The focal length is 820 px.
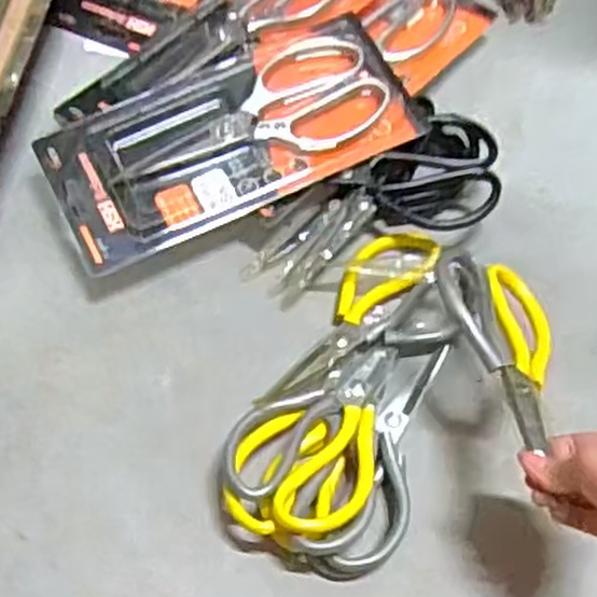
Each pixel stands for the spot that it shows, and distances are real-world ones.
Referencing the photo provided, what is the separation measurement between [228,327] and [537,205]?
10.60 inches

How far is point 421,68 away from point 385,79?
5.2cm

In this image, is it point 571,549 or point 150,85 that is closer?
point 571,549

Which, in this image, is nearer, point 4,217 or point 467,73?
point 4,217

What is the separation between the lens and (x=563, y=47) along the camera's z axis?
2.529ft

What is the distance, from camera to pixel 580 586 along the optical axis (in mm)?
574

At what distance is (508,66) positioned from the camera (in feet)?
2.483

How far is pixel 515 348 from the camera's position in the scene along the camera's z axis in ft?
1.893

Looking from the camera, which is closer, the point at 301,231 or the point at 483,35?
the point at 301,231

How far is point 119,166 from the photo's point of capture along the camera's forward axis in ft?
2.071

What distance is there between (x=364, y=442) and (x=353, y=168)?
0.725 ft

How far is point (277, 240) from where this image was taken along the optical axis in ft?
2.212

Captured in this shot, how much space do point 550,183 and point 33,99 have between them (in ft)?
1.423

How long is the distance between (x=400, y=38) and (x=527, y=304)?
0.262 meters

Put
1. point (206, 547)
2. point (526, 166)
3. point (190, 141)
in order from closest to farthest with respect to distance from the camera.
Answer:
1. point (206, 547)
2. point (190, 141)
3. point (526, 166)

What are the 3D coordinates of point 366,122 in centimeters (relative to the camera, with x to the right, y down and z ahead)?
(4.8, -13.2, 66.9)

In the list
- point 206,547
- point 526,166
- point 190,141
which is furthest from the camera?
point 526,166

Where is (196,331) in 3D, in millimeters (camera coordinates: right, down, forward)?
(-80, 26, 631)

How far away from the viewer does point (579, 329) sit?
2.186 feet

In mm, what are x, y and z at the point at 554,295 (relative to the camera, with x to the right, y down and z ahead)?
(193, 2, 674)

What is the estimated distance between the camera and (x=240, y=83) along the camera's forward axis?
0.667 metres

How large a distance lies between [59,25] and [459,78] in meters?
0.349

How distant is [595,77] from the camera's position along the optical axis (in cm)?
76.2
